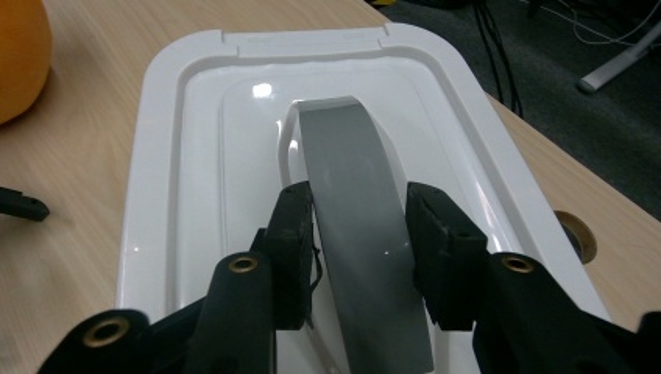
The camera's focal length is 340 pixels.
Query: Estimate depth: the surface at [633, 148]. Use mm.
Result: 1229 millimetres
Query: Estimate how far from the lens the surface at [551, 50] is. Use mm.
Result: 1470 millimetres
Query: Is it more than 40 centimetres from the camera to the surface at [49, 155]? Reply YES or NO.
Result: NO
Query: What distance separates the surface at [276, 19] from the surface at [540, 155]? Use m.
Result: 0.326 metres
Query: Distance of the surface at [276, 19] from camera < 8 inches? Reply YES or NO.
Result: NO
